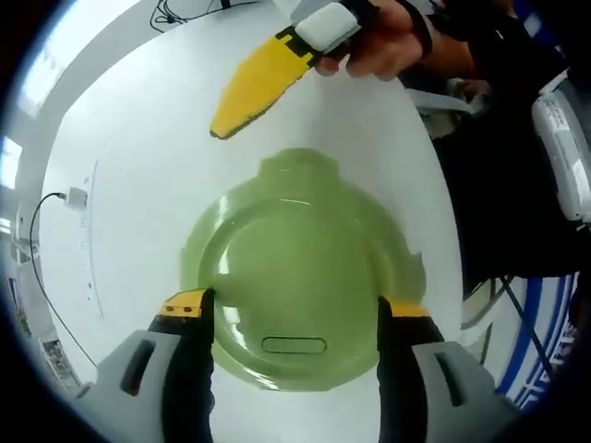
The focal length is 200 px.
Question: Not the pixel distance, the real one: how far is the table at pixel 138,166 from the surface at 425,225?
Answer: 39.6 centimetres

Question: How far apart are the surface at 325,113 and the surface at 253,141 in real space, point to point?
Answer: 9.6 centimetres

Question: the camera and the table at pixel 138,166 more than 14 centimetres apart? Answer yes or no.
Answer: yes

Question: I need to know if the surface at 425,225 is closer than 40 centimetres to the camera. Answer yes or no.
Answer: yes

